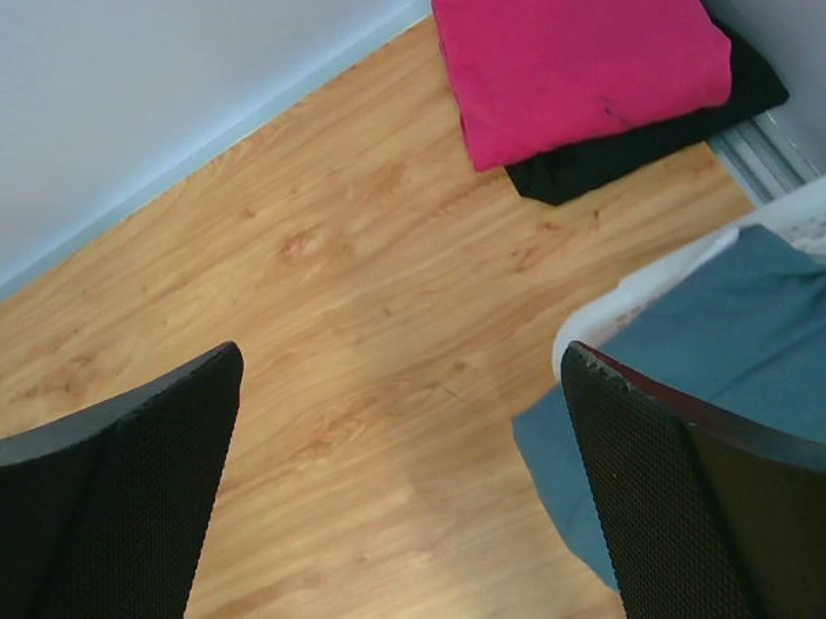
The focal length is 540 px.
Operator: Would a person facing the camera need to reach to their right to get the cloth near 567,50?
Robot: No
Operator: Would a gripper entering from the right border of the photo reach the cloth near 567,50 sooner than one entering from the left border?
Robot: Yes
